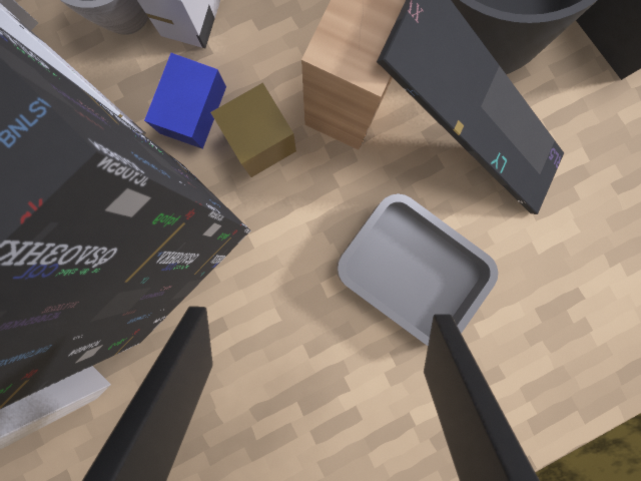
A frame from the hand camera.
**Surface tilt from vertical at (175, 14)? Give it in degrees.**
0

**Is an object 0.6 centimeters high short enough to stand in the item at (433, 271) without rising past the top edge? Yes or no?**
Yes.

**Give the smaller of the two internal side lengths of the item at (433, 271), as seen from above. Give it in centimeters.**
5.1

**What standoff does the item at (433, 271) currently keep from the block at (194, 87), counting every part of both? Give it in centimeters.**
10.1

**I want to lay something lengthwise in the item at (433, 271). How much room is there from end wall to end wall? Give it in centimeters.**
6.7

